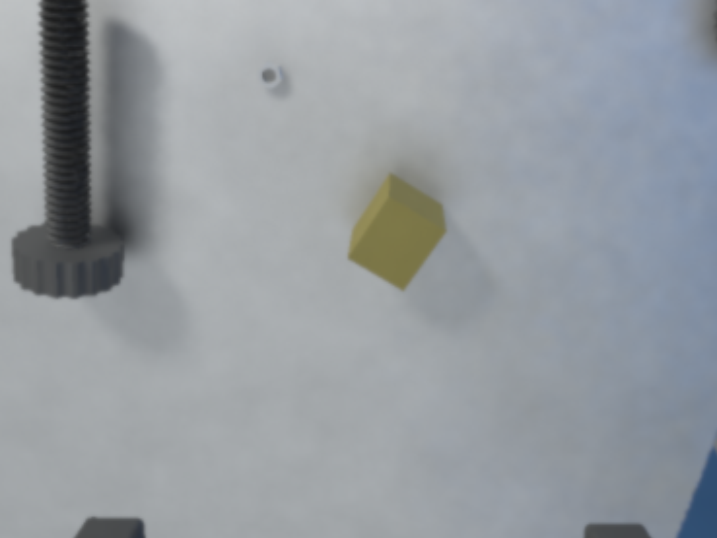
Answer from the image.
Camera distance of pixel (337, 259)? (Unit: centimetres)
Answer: 36.2 cm
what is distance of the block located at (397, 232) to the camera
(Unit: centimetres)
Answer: 31.8 cm
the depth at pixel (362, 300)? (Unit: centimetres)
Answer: 37.0 cm
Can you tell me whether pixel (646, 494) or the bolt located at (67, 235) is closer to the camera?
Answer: the bolt located at (67, 235)
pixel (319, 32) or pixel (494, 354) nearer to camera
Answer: pixel (319, 32)
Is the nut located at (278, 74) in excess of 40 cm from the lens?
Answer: no
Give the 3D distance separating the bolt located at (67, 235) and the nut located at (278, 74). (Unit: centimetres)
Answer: 11.6 cm
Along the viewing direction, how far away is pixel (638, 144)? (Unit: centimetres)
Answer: 33.2 cm
